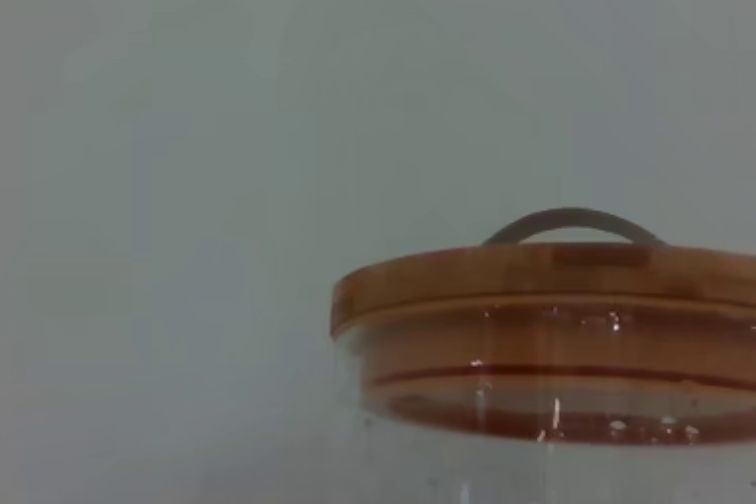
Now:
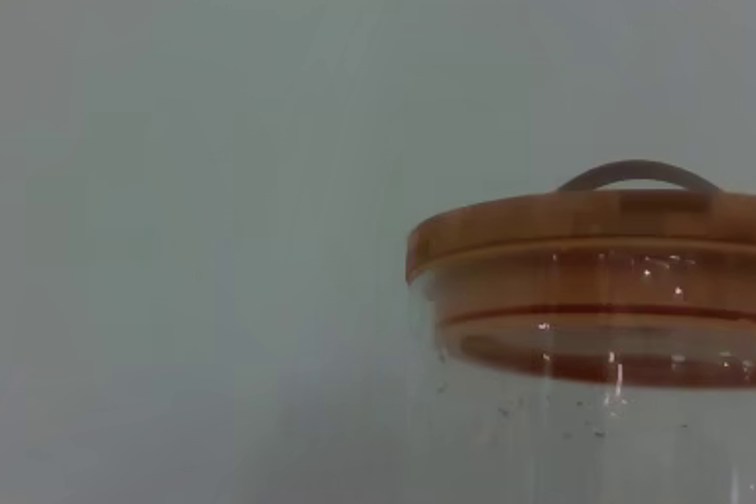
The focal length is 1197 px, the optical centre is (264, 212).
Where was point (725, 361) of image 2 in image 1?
[668, 427]
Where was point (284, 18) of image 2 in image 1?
[205, 58]
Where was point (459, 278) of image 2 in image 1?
[387, 336]
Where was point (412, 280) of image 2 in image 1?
[337, 336]
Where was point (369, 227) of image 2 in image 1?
[295, 277]
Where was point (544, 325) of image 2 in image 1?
[480, 389]
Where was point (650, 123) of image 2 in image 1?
[583, 167]
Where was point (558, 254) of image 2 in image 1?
[490, 311]
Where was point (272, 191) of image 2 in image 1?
[193, 240]
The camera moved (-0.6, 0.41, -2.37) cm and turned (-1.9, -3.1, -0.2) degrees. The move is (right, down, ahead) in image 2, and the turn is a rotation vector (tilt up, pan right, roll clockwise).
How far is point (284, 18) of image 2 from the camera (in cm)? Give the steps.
Match in image 1: (205, 58)
Lens distortion: small
Corrected for the turn = (205, 58) rotated by (1.9, 3.1, 0.2) degrees = (270, 18)
Disparity in x = 270 - 284 = -14 px
Pixels from centre = 270 - 264 = 6 px
Depth = (focal length * move right - pixels from centre * move ahead) / disparity = (1197 * (-0.6) - 6 * (-2.37)) / (-14) = (-718.2 - (-14.22)) / (-14) = -703.98 / (-14) = 50.3 cm
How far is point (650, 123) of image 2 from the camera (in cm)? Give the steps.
Match in image 1: (583, 167)
Lens distortion: small
Corrected for the turn = (583, 167) rotated by (1.9, 3.1, 0.2) degrees = (654, 127)
Disparity in x = 654 - 650 = 4 px, too small to triangulate
Estimated depth ≈ 48.9 cm
